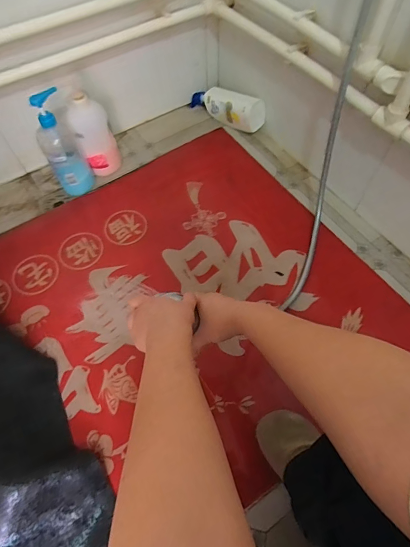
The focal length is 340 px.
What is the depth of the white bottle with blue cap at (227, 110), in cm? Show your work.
Endpoints: (192, 96), (265, 120)
Real size ~ 22.7 cm
Apparent size = sqrt((265 - 192)**2 + (120 - 96)**2) = 77 px
Depth = focal length * real size / apparent size = 340 * 22.7 / 77 = 100.2 cm
